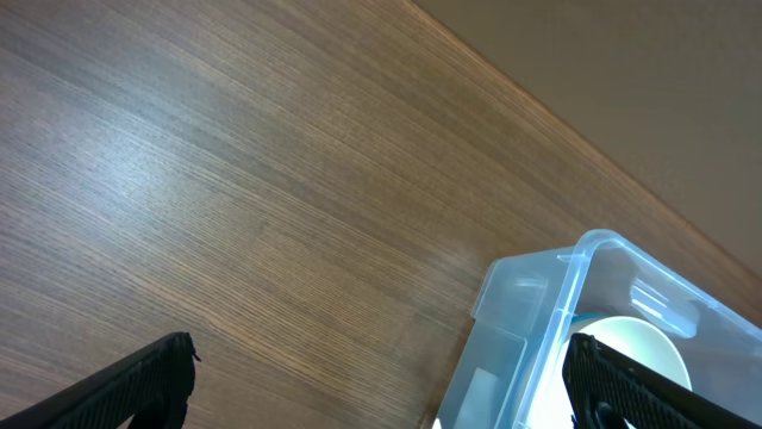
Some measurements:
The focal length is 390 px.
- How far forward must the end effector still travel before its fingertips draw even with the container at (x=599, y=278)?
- 20.7cm
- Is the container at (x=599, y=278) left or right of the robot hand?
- right
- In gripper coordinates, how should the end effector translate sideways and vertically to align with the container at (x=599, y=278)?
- right by 19.0cm / down by 12.5cm
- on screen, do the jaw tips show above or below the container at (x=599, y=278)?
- below
